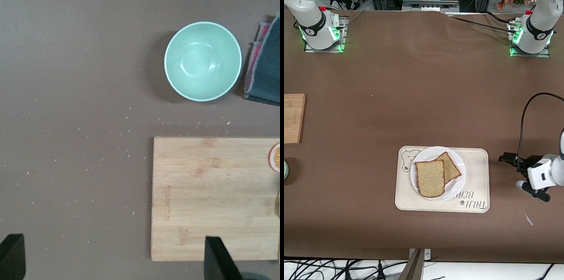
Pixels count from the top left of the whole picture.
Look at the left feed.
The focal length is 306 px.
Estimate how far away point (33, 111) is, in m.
0.53
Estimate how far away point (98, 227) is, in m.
0.57
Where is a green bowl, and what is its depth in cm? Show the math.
Location: (203, 61)
Edge pixels: (203, 21), (203, 101)
Span in pixels = 101 − 21 = 80 px
Physical span ≈ 12.2 cm
Distance = focal length × physical span ÷ span in pixels = 306 × 12.2 ÷ 80 = 46.7 cm
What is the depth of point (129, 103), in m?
0.53
